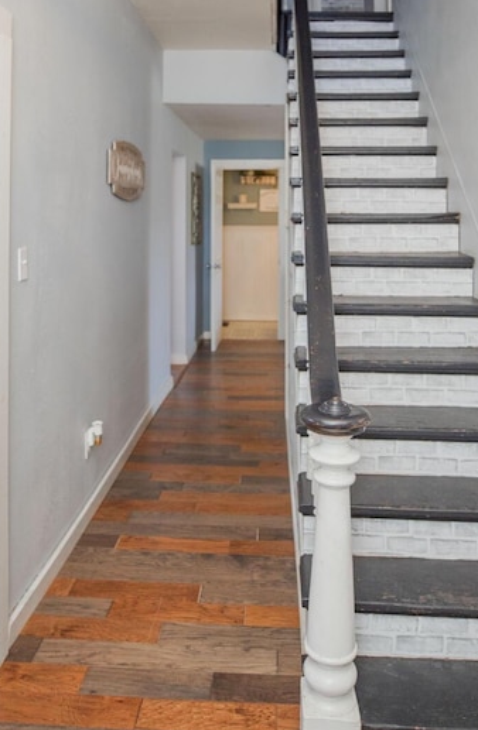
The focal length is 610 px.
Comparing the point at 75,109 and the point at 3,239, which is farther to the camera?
the point at 75,109

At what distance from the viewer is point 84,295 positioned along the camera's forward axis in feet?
8.64

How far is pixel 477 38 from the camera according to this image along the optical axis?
2207 mm

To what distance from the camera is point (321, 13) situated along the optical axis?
385 centimetres

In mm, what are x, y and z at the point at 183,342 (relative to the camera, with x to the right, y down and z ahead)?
(-515, -253, 5782)

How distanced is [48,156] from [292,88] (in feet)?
5.79

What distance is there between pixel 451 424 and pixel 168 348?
306cm

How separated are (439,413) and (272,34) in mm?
2755

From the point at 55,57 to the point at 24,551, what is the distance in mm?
1708

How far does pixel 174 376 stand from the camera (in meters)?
5.40

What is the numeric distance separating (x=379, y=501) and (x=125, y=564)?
3.65 feet

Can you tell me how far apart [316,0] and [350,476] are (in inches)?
181

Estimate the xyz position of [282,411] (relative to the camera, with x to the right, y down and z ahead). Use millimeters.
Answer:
(309, 288, 4469)

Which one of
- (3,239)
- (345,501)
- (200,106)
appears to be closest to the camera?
(345,501)

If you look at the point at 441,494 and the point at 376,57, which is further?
the point at 376,57

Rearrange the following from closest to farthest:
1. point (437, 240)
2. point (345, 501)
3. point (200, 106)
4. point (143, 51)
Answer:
point (345, 501) < point (437, 240) < point (143, 51) < point (200, 106)

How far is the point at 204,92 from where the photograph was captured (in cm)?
409

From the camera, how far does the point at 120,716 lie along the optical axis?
1.88 m

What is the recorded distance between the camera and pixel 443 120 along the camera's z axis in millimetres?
2779

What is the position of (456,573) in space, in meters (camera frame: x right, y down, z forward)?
(0.63, 0.58, 1.90)

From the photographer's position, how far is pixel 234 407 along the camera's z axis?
4548 mm

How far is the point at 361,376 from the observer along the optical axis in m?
2.26

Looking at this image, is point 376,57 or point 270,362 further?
point 270,362
